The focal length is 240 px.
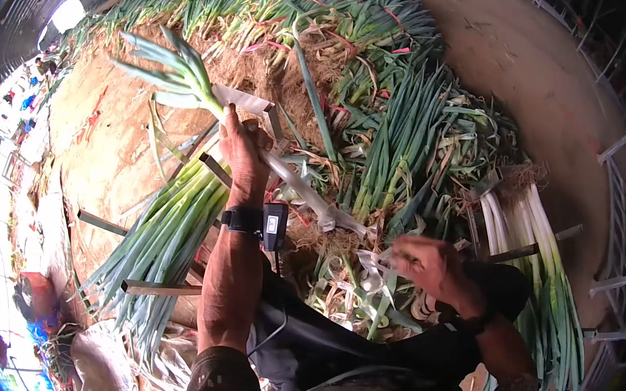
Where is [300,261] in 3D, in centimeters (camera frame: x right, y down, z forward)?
(-4.5, 23.9, 83.3)

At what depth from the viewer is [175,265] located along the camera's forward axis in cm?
55.9

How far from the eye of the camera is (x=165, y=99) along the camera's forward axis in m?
0.433

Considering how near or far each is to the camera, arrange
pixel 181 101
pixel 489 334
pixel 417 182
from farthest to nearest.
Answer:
pixel 417 182, pixel 181 101, pixel 489 334

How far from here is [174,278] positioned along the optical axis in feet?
1.844

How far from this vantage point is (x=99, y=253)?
89.3 centimetres

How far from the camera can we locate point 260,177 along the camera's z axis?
36.4 centimetres

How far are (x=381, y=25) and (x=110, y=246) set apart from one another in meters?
1.772

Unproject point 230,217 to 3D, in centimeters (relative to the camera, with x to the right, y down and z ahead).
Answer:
(-12.0, 3.2, 32.9)

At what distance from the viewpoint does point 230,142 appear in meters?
0.351

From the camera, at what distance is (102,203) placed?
3.338 ft

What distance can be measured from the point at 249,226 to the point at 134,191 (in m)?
1.098

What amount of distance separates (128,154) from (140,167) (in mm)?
205

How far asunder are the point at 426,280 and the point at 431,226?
563 mm

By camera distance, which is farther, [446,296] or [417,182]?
[417,182]

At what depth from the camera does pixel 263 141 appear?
36.9cm

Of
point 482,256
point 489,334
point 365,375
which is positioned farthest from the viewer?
point 482,256

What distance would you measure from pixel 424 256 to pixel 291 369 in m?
0.314

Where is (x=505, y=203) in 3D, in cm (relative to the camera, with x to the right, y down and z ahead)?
(66.7, 2.8, 62.1)

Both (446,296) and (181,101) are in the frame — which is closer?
(446,296)

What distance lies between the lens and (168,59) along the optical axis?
36.7 centimetres

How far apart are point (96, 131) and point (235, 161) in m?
1.905

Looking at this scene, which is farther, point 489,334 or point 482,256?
point 482,256
